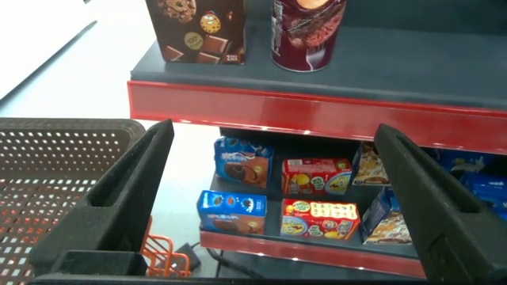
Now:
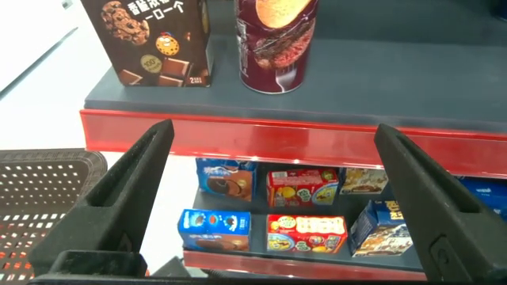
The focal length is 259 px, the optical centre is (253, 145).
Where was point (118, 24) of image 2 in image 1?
[169, 3]
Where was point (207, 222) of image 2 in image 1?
[225, 203]
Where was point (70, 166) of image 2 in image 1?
[113, 135]
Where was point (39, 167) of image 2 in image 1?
[85, 134]
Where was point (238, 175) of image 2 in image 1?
[255, 161]
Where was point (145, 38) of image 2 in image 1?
[191, 16]
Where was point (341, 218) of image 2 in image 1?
[354, 205]
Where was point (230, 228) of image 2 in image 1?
[247, 209]
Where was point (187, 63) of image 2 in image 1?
[226, 41]
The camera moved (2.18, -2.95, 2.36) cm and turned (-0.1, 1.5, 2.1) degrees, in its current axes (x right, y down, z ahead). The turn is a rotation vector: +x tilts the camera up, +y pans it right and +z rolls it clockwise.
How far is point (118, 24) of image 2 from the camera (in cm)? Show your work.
In image 1: (169, 3)
Lens distortion: small
Without the rotation = (169, 3) rotated by (0.1, -1.5, -2.1) degrees = (156, 4)
Parallax in x = 156 - 118 = 38 px
Pixels from centre = 156 - 253 = -97 px
Depth = (focal length * move right - pixels from centre * move ahead) / parallax = (259 * 2.18 - (-97) * 2.36) / 38 = (564.62 - (-228.92)) / 38 = 793.54 / 38 = 20.9 cm
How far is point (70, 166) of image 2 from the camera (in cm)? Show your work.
In image 1: (113, 135)
Lens distortion: small
Without the rotation = (113, 135) rotated by (0.1, -1.5, -2.1) degrees = (104, 140)
Parallax in x = 104 - 70 = 34 px
Pixels from centre = 104 - 253 = -149 px
Depth = (focal length * move right - pixels from centre * move ahead) / parallax = (259 * 2.18 - (-149) * 2.36) / 34 = (564.62 - (-351.64)) / 34 = 916.26 / 34 = 26.9 cm
